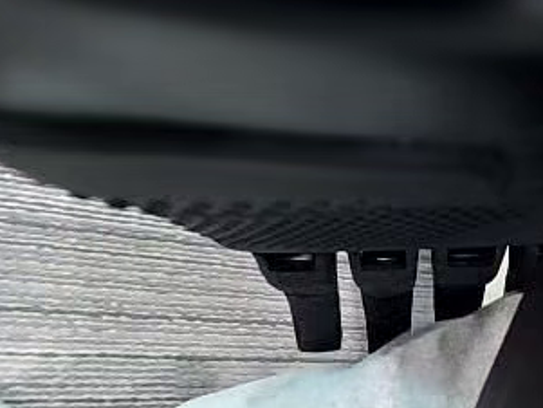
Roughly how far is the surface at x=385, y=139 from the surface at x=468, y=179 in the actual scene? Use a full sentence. As the crow flies, the surface at x=385, y=139 to the surface at x=468, y=179 is 14 mm.
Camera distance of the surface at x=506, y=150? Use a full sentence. The depth of the surface at x=506, y=150 is 63 mm.
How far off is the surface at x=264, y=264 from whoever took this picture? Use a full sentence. The surface at x=264, y=264 appears at a camera distance of 132 mm.
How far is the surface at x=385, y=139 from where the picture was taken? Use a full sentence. In camera coordinates, the surface at x=385, y=139 has a depth of 65 mm.
